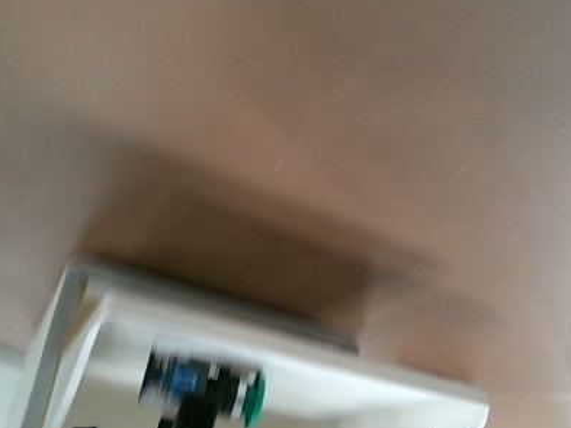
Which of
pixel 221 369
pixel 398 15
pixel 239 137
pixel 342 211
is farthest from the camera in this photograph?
pixel 221 369

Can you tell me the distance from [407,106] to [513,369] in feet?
1.39

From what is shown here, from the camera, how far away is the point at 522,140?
26.3 cm

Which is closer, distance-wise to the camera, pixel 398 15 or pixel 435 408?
pixel 398 15

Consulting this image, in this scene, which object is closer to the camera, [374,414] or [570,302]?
[570,302]

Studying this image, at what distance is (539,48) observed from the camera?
8.49 inches

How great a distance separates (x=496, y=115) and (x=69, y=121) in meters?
0.22

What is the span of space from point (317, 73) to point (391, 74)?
0.03 meters

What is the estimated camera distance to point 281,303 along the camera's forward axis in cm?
50.7

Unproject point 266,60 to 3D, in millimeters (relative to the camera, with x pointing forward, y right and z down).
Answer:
(246, -8, -66)

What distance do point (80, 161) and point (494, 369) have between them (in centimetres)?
46.4

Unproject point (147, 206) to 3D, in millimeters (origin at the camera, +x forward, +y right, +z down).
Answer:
(383, -93, -4)

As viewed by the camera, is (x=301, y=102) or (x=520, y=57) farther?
(x=301, y=102)

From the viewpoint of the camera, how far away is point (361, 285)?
17.41 inches

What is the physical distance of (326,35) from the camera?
228 mm

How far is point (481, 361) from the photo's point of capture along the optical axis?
0.57 m

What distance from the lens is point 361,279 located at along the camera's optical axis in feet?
1.42

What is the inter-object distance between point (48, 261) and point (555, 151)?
419mm

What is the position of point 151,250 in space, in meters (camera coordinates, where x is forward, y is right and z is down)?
(0.445, -0.105, 0.029)

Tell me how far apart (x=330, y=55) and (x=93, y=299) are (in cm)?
31.4

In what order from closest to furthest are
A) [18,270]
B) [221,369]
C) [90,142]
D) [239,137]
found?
[239,137]
[90,142]
[221,369]
[18,270]

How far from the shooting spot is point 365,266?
0.41 metres

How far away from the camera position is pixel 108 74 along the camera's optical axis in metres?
0.27
